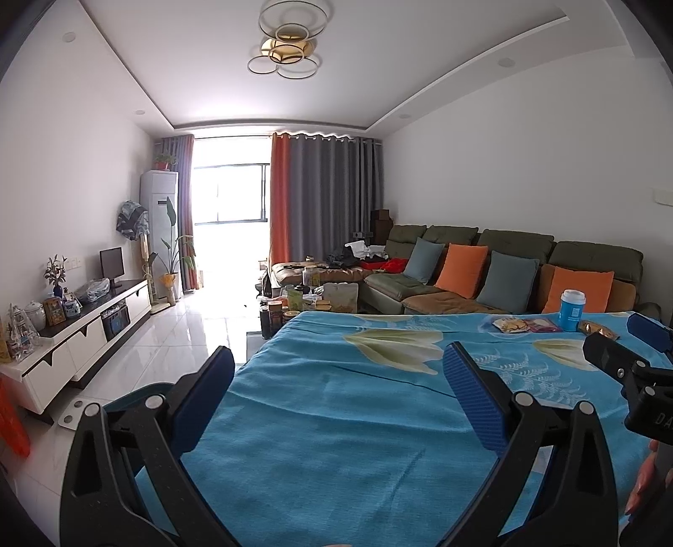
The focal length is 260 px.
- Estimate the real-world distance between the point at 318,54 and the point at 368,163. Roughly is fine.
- 8 ft
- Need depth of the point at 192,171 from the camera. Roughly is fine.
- 10 ft
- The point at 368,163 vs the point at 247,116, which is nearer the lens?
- the point at 247,116
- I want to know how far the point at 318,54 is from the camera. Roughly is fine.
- 5 ft
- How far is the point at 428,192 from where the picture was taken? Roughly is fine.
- 9 ft
